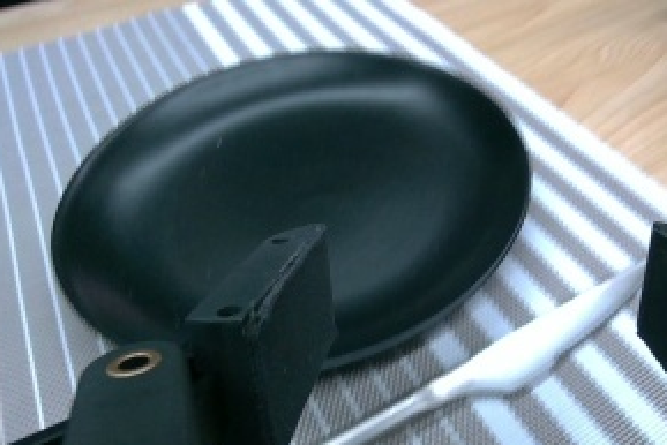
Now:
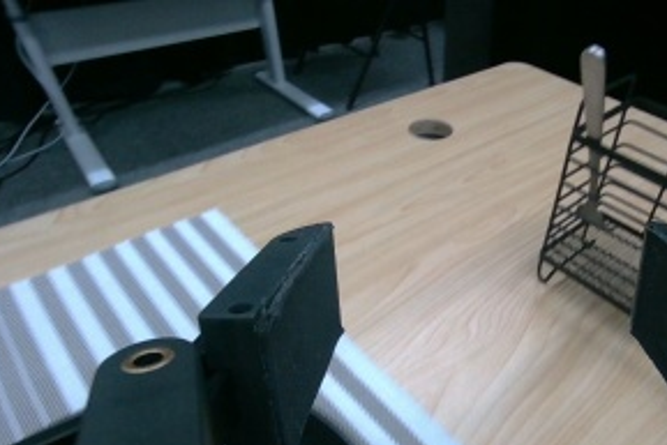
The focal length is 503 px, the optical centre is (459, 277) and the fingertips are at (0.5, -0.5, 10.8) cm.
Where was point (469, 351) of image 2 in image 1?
[599, 69]
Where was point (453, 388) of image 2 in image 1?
[580, 93]
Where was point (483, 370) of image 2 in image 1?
[612, 82]
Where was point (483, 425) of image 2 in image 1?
[610, 120]
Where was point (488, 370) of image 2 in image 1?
[617, 83]
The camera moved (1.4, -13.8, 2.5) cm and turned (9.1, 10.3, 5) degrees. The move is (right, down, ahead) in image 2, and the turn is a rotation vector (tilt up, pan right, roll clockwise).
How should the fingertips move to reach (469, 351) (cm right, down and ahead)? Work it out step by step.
In image 1: (599, 69)
Lens distortion: small
Without the rotation = (599, 69) rotated by (-9.1, -10.3, -5) degrees = (487, 156)
Parallax in y = 156 − 351 = -195 px
Pixels from centre = 156 − 277 = -121 px
Depth = (focal length × move down − pixels from centre × move ahead) / parallax = (503 × (-13.8) − (-121) × 2.5) / (-195) = (-6941.4 − (-302.5)) / (-195) = -6638.9 / (-195) = 34.0 cm
Right of the camera = (x − centre x) × depth / focal length = (469 − 459) × 34.0 / 503 = 0.7 cm
Down from the camera = (y − centre y) × depth / focal length = (351 − 277) × 34.0 / 503 = 5.0 cm
Offset = (right, down, depth) − fingertips = (0.7, 5.0, 34.0) − (0.5, -0.5, 10.8) = (0.2, 5.5, 23.2) cm
Between the fingers? no
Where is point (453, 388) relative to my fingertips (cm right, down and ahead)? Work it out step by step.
In image 1: (580, 93)
Lens distortion: small
Without the rotation = (580, 93) rotated by (-9.1, -10.3, -5) degrees = (472, 177)
Parallax in y = 177 − 388 = -211 px
Pixels from centre = 177 − 277 = -100 px
Depth = (focal length × move down − pixels from centre × move ahead) / parallax = (503 × (-13.8) − (-100) × 2.5) / (-211) = (-6941.4 − (-250)) / (-211) = -6691.4 / (-211) = 31.7 cm
Right of the camera = (x − centre x) × depth / focal length = (453 − 459) × 31.7 / 503 = -0.4 cm
Down from the camera = (y − centre y) × depth / focal length = (388 − 277) × 31.7 / 503 = 7.0 cm
Offset = (right, down, depth) − fingertips = (-0.4, 7.0, 31.7) − (0.5, -0.5, 10.8) = (-0.9, 7.5, 20.9) cm
Between the fingers? no
